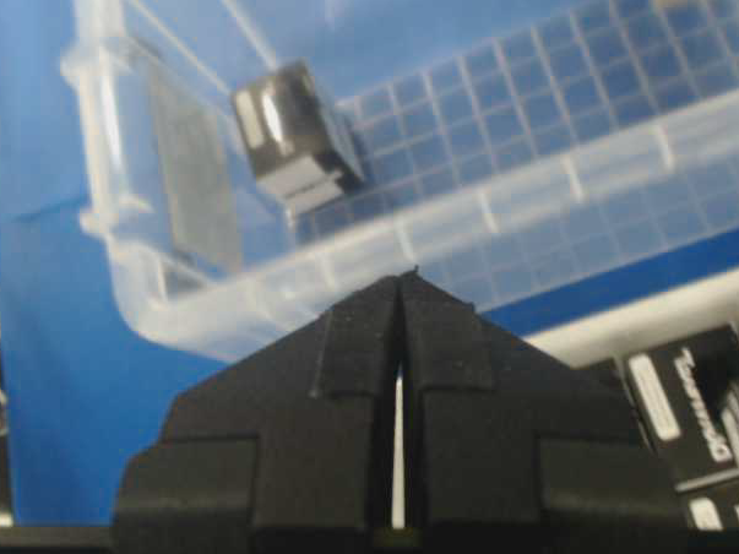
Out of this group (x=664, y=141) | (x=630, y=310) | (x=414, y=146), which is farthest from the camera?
(x=414, y=146)

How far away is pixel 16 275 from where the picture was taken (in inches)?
19.10

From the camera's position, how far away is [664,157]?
0.255 metres

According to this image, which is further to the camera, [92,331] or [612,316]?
[92,331]

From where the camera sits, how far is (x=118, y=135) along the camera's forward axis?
31.8 cm

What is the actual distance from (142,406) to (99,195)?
0.529 feet

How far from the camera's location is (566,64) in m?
0.437

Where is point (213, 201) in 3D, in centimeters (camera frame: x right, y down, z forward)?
(-7.5, -3.6, 38.4)

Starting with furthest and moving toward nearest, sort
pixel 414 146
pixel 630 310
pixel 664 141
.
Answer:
pixel 414 146 → pixel 630 310 → pixel 664 141

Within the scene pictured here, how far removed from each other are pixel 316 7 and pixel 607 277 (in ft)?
0.645

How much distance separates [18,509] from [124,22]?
0.267 m

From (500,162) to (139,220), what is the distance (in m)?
0.209

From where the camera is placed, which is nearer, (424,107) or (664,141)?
(664,141)

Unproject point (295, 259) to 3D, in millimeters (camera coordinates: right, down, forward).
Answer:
(-26, -6, 280)

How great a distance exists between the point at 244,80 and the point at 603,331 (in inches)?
9.09

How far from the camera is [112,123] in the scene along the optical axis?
1.049 ft

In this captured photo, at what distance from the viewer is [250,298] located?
283mm

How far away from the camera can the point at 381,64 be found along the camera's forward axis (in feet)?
1.500

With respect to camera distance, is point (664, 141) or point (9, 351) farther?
point (9, 351)

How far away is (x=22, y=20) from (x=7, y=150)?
0.099 metres

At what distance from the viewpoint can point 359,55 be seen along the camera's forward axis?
1.458 feet

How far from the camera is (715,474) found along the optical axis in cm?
31.1

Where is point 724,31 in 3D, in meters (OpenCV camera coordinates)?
(0.184, -0.127, 0.413)
